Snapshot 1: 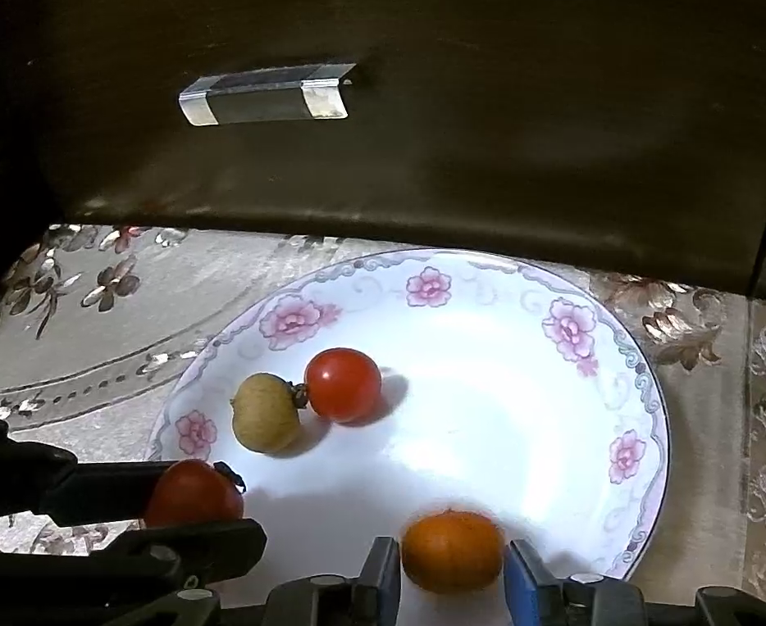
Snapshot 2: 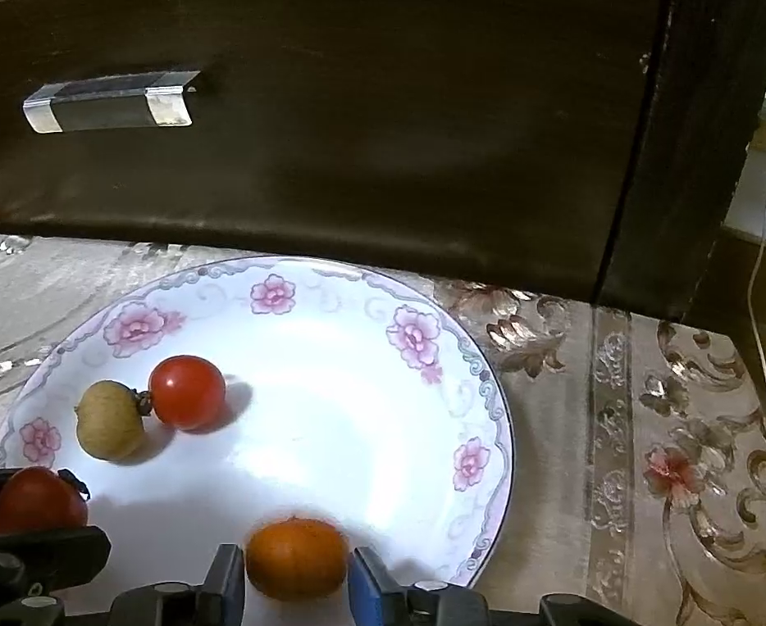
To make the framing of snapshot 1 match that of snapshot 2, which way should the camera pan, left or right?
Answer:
Right
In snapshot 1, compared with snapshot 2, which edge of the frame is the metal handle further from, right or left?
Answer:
Left
